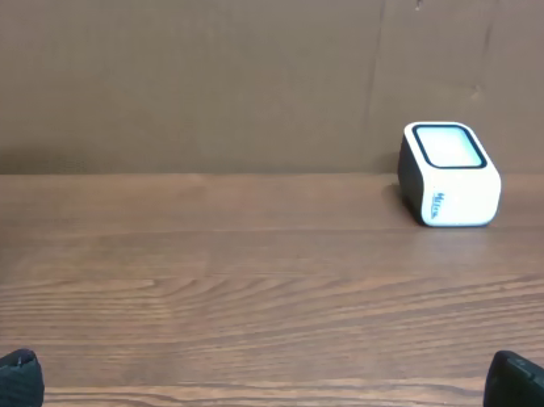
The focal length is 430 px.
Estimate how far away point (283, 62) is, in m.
0.554
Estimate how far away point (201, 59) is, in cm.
55.3
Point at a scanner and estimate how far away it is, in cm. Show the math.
Location: (450, 173)
Edge pixels: (397, 174), (499, 174)
Span in pixels = 499 − 397 = 102 px
Real span ≈ 11.5 cm
Distance from the camera = focal length × real span ÷ span in pixels = 430 × 11.5 ÷ 102 = 48.5 cm
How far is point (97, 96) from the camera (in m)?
0.579
